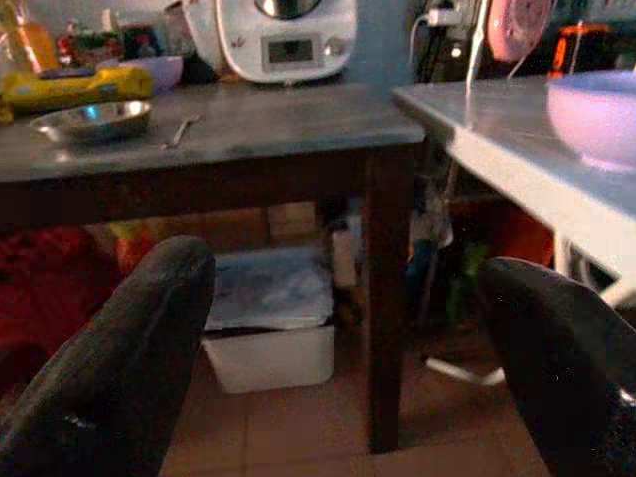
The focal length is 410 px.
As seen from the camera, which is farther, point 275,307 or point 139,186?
point 275,307

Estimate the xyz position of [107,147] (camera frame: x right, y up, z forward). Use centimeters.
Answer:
(-26.6, 11.5, 51.1)

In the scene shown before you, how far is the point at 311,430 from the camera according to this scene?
0.915m

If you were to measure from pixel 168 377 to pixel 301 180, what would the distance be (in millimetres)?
441

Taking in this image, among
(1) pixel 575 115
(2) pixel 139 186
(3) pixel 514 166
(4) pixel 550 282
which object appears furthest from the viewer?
(2) pixel 139 186

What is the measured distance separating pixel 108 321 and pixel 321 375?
100.0cm

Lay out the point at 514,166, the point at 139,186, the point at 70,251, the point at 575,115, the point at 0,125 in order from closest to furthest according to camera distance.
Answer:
1. the point at 575,115
2. the point at 514,166
3. the point at 139,186
4. the point at 0,125
5. the point at 70,251

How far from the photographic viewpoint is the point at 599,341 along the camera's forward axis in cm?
6.3

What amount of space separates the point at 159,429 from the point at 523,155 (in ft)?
1.310

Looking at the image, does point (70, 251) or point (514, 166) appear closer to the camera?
point (514, 166)

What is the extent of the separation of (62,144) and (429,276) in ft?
2.612

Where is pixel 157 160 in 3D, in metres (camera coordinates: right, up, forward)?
(-0.185, 0.090, 0.469)

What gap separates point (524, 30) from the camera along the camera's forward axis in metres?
0.685

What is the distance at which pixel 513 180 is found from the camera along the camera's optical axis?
0.395m

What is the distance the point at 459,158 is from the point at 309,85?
394 millimetres

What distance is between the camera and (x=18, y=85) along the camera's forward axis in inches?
27.83

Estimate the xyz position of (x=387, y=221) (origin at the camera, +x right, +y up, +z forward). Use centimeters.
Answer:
(9.6, 2.3, 56.0)

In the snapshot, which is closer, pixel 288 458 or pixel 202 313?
pixel 202 313

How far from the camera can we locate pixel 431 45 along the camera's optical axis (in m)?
0.935

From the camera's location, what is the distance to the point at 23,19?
80.8 cm

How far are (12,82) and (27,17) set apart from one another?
0.686 ft

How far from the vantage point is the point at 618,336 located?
0.063m

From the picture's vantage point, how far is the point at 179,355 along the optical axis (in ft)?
0.257
